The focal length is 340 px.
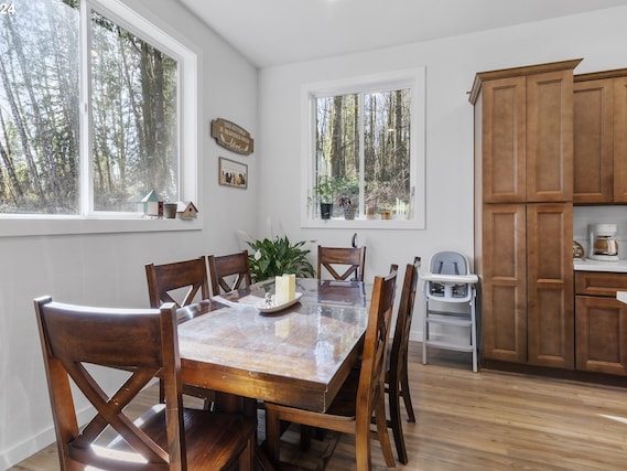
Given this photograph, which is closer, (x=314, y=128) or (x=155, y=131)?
(x=155, y=131)

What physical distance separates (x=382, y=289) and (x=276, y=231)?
9.29 ft

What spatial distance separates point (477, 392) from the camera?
2.39 metres

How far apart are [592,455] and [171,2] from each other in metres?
4.07

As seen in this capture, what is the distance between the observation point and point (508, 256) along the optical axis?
8.76 ft

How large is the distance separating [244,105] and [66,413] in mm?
3386

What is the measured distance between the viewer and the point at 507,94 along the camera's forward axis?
2.63 metres

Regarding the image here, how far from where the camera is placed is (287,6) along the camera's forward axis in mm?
2802

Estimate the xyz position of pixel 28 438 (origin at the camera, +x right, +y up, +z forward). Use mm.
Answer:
(-1486, -1057, 1770)

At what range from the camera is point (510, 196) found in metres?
2.64

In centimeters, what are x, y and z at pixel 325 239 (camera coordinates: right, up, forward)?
(14, -5, 372)

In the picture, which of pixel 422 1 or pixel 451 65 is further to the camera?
pixel 451 65

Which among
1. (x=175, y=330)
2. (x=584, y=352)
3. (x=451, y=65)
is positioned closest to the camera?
(x=175, y=330)

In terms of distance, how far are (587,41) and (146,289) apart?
4.15 meters

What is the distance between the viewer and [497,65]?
10.1 ft

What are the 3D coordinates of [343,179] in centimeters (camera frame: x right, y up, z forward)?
(34, 63, 378)

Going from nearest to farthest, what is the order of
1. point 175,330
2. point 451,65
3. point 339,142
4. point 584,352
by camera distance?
point 175,330 → point 584,352 → point 451,65 → point 339,142

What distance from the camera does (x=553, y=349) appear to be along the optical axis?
2.56 m

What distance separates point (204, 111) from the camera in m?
3.09

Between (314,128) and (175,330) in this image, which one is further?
(314,128)

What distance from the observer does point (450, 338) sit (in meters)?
3.26

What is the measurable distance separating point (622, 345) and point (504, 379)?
33.1 inches

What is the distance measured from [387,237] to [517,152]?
1.37 m
